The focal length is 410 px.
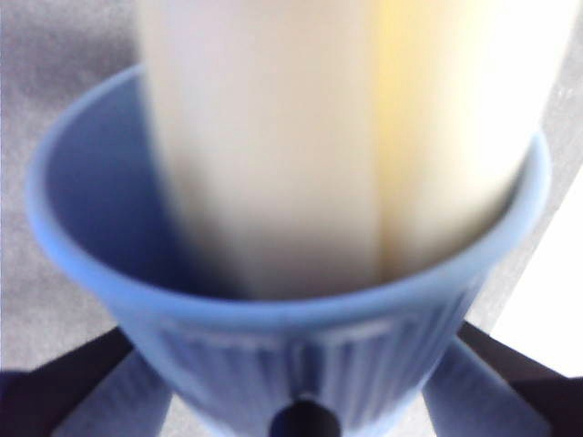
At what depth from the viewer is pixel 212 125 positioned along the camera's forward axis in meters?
0.103

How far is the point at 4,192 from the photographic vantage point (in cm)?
13.6

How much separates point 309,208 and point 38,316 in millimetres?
128

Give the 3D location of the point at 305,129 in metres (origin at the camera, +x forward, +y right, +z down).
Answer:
(0.105, 0.002, -0.022)

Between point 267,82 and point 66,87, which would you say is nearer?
point 267,82

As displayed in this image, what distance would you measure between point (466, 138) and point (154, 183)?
75 mm

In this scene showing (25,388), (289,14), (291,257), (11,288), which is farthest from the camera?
(11,288)

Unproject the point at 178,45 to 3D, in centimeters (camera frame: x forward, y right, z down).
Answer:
(9.7, -2.8, -4.0)

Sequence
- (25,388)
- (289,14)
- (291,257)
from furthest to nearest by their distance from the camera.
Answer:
(291,257) → (289,14) → (25,388)

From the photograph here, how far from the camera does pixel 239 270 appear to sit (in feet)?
0.397

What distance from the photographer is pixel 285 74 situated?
0.323 feet

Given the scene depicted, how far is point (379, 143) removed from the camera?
10.8 centimetres

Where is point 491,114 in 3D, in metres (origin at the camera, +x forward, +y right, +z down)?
(0.112, 0.052, -0.028)

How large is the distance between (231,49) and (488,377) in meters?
0.087

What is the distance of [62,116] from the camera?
0.243 ft

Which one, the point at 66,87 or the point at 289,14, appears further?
the point at 66,87

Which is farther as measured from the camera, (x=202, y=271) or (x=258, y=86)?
(x=202, y=271)

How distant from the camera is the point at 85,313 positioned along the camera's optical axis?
0.592ft

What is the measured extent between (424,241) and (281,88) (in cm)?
5.2

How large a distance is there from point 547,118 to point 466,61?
0.735ft

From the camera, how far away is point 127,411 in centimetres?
7.9

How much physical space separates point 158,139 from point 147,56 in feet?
0.066

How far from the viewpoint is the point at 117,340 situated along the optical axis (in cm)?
8.4
